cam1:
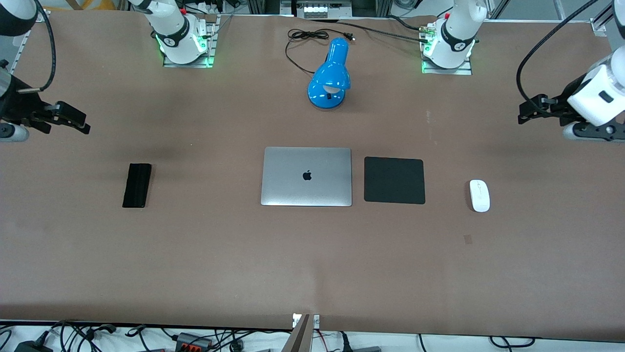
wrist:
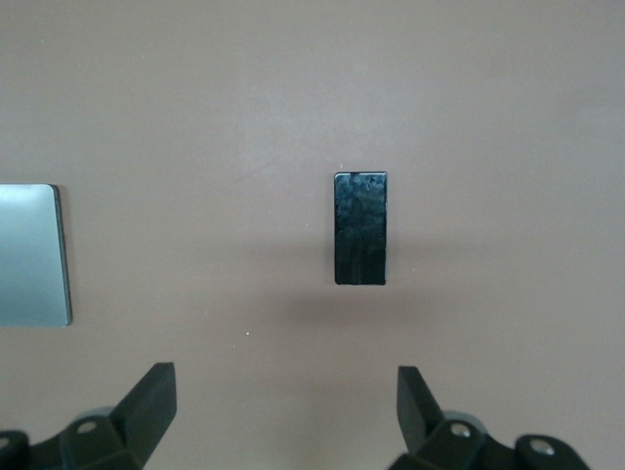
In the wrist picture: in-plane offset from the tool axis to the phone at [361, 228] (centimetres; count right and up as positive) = [+7.7, +2.9]
